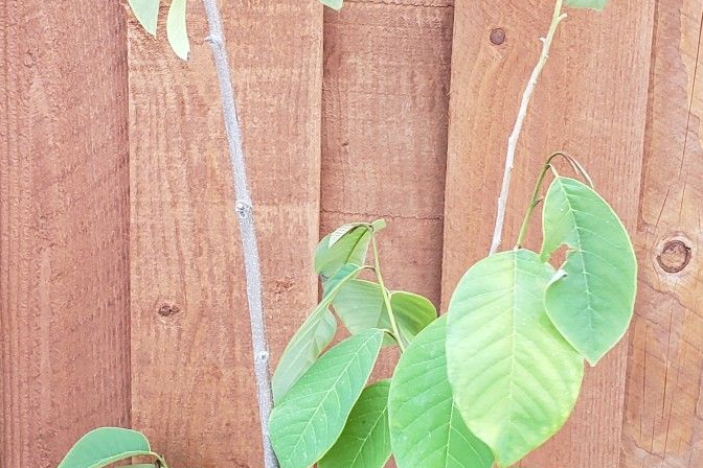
Quick sanity check: the green leaf seen at (509,356) more than 2 m out from the camera?
(A) Yes
(B) No
(B) No
Quick sanity check: the spot at pixel (636,399) more than 3 m out from the camera?
(A) Yes
(B) No
(B) No
Quick sanity check: the large green leaf seen at (433,431) more than 0.7 m out from the camera?
(A) No
(B) Yes
(B) Yes
Quick sanity check: the gray woody stem seen at (246,244) more than 3 m out from the camera?
(A) Yes
(B) No
(B) No
Quick sanity check: the spot at pixel (31,420) more than 4 m out from the camera?
(A) Yes
(B) No
(B) No
Quick sanity check: the spot at pixel (588,306) more than 2 m out from the camera?
(A) No
(B) Yes
(A) No
What's the z-distance of the spot at pixel (636,116) from the camera?
(A) 1.6 m
(B) 1.1 m
(A) 1.6 m
